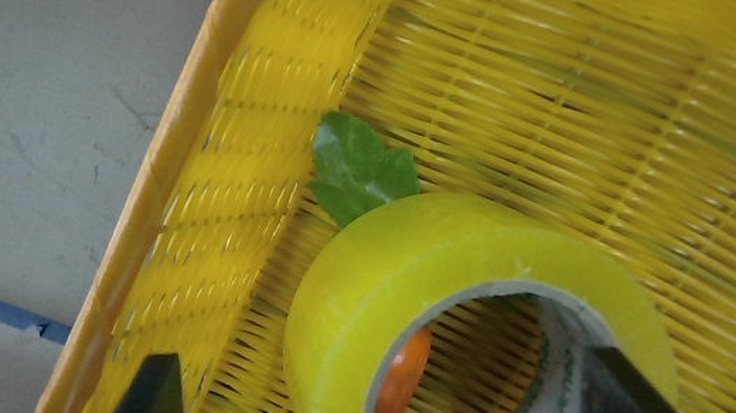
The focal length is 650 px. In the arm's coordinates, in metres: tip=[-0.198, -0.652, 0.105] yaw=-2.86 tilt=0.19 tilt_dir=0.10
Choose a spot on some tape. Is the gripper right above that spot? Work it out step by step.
Tape: pixel (425, 255)
Going straight down, the gripper lands at: (383, 352)
Offset right in the picture ≈ 0.011 m
Offset up in the picture ≈ 0.025 m
Picture right, in the arm's axes = (cos(yaw), sin(yaw)) = (cos(-2.86), sin(-2.86)) = (-0.961, -0.278)
Picture up, in the arm's axes = (-sin(yaw), cos(yaw)) = (0.278, -0.961)
Move = offset right × picture right + offset up × picture up = 0.011 × (-0.961, -0.278) + 0.025 × (0.278, -0.961) = (-0.004, -0.027) m
New position = tip + move = (-0.198, -0.652) + (-0.004, -0.027) = (-0.202, -0.679) m
Distance to move = √((-0.004)² + (-0.027)²) = 0.027 m
Lined up (within 0.02 m)? 0.027 ≥ 0.02, so no
